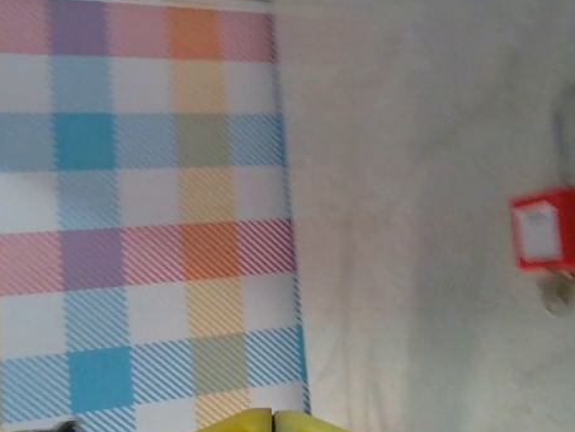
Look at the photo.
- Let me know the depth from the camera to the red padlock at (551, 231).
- 11.4 inches
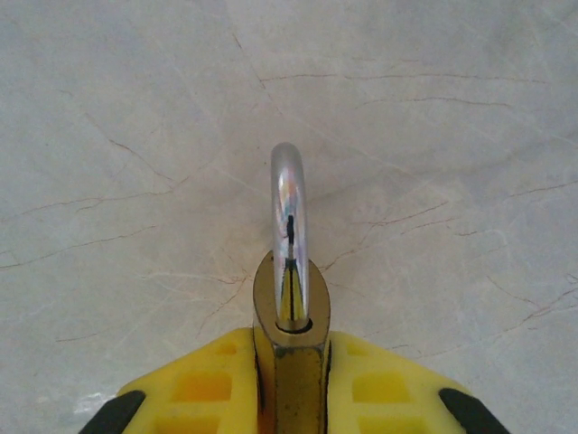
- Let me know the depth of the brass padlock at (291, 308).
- 2.8 inches
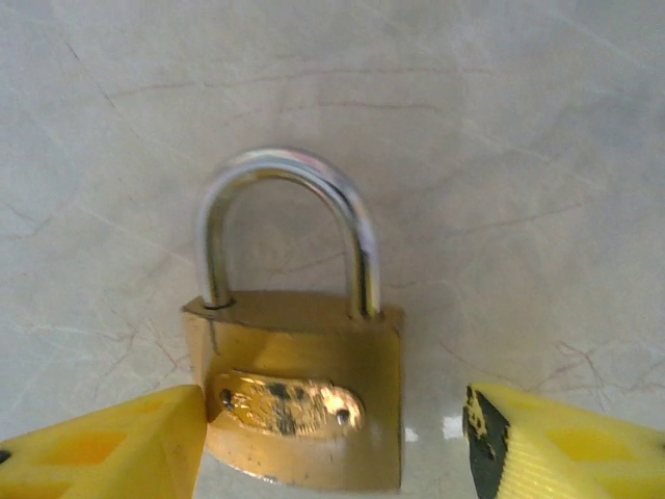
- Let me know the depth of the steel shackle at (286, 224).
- 3.4 inches
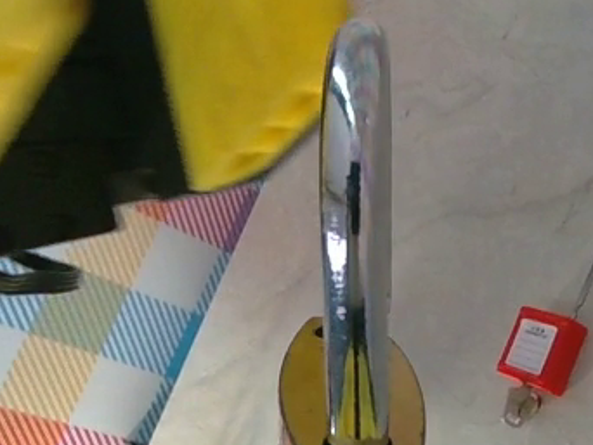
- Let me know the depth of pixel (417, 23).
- 27.4 inches
